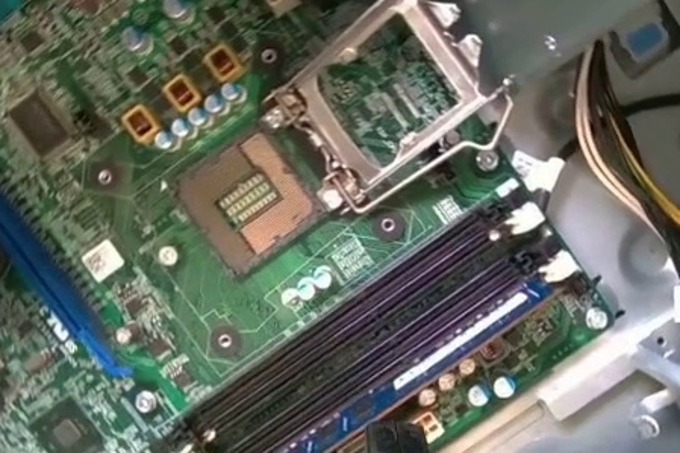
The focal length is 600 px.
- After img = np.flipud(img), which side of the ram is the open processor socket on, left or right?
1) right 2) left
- 2
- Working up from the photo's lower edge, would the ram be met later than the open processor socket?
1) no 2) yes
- 1
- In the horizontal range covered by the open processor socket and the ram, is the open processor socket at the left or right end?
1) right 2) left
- 2
